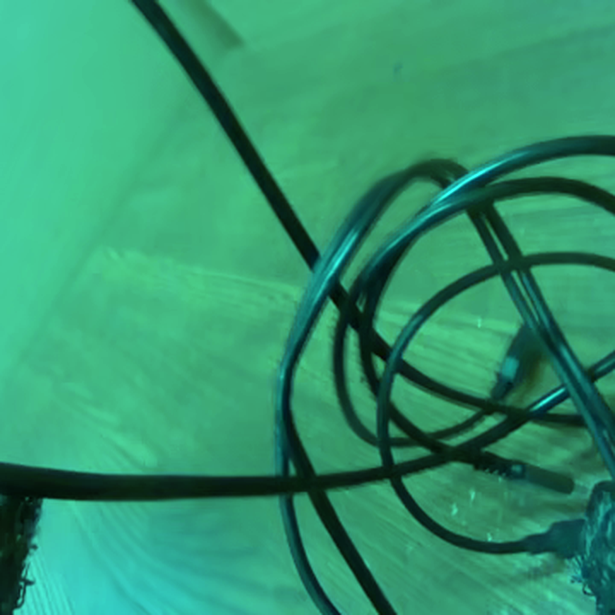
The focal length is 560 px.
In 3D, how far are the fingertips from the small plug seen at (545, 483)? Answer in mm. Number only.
168
